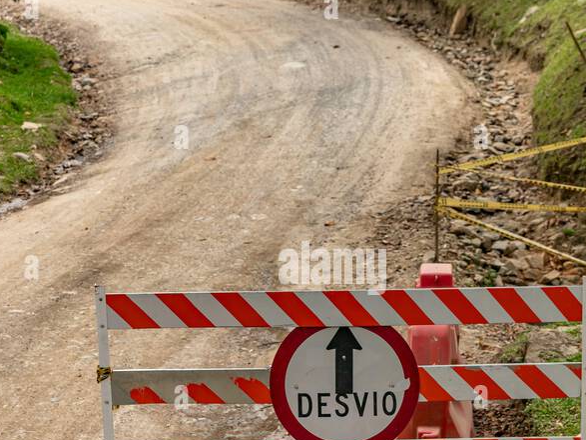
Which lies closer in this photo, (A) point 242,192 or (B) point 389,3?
(A) point 242,192

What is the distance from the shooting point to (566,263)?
37.1 ft

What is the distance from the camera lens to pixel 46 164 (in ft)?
50.7

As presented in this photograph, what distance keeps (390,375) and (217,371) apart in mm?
905

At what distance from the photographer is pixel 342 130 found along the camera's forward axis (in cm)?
1613

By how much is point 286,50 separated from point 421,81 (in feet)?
10.7

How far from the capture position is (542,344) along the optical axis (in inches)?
327

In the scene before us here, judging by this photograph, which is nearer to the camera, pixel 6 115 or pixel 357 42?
pixel 6 115

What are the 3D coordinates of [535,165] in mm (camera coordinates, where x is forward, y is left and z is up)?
(14016, -2851, 637)

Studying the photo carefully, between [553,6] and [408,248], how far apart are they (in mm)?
8491

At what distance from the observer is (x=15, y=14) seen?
2417 centimetres

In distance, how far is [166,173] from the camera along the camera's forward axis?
1468cm

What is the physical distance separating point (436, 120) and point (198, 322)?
10.7m

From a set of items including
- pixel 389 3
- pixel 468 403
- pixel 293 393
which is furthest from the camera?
pixel 389 3

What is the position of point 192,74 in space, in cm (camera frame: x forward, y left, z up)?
(1955, 162, 233)

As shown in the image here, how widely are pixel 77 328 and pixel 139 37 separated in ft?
42.8

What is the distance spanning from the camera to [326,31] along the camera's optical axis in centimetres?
2235

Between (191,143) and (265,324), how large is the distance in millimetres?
10131

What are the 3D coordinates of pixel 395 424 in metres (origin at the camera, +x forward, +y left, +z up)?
(5.97, -0.52, -1.03)

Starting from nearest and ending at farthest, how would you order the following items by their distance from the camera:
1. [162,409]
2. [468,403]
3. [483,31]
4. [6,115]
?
1. [468,403]
2. [162,409]
3. [6,115]
4. [483,31]

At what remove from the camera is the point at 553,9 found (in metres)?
18.7

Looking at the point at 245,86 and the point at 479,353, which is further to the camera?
the point at 245,86

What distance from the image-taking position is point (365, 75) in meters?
19.0
